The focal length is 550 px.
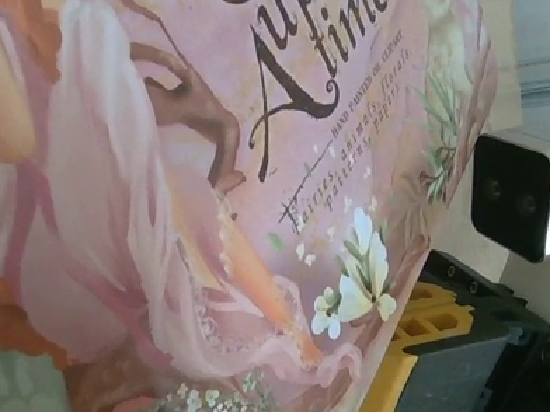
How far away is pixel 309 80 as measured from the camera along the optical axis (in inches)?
4.87

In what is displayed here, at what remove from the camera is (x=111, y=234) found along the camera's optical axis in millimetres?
83

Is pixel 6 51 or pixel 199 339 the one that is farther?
pixel 199 339

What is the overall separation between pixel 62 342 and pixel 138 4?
0.178 ft

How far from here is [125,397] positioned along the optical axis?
84 millimetres

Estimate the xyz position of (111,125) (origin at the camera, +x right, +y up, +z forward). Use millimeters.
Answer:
(-25, 12, 83)

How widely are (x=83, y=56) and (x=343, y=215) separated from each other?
73mm

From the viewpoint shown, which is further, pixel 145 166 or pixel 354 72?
pixel 354 72

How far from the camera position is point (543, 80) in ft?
1.983

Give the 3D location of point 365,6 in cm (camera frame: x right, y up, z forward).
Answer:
(2.2, 5.0, 14.2)

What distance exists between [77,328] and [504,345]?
154 millimetres

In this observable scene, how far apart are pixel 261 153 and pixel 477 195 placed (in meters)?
0.143

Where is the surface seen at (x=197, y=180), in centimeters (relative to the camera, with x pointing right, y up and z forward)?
(-1.4, 0.5, 9.8)

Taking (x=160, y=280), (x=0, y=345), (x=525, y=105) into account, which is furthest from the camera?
(x=525, y=105)

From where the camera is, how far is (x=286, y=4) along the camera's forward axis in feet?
0.388

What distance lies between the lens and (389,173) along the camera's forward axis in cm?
14.9

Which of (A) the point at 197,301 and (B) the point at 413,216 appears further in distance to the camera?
(B) the point at 413,216

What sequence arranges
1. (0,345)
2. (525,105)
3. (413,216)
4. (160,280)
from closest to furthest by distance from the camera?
(0,345)
(160,280)
(413,216)
(525,105)

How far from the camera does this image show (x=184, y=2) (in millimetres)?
96

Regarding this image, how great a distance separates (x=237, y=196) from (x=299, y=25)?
42mm

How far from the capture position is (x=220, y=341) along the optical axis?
100 mm

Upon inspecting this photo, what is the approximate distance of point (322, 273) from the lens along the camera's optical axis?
0.413 feet

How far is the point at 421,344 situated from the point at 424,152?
0.063 meters
